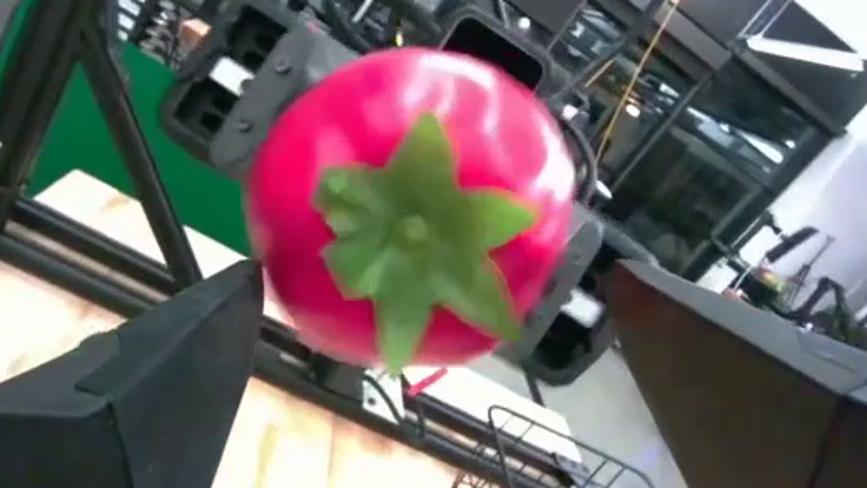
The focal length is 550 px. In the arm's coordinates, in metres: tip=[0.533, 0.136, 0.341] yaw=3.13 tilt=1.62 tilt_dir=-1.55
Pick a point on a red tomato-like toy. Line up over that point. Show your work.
Red tomato-like toy: pixel (410, 191)
Going straight down, the gripper lands at: (451, 289)
Offset right in the image ≈ -0.019 m
Offset up in the image ≈ -0.006 m, ignoring height (the point only appears above the landing spot because of the viewpoint)
Image right, in the arm's axes = (cos(yaw), sin(yaw)) = (cos(3.13), sin(3.13)) = (-1.000, 0.012)
Image up, in the arm's axes = (-sin(yaw), cos(yaw)) = (-0.012, -1.000)
Move = offset right × image right + offset up × image up = -0.019 × (-1.000, 0.012) + (-0.006) × (-0.012, -1.000) = (0.019, 0.006) m
Goal = tip + move = (0.533, 0.136) + (0.019, 0.006) = (0.552, 0.142) m
Distance to move = √(0.019² + 0.006²) = 0.01992 m
Lined up before the move (within 0.02 m)? 0.01992 < 0.02, so yes
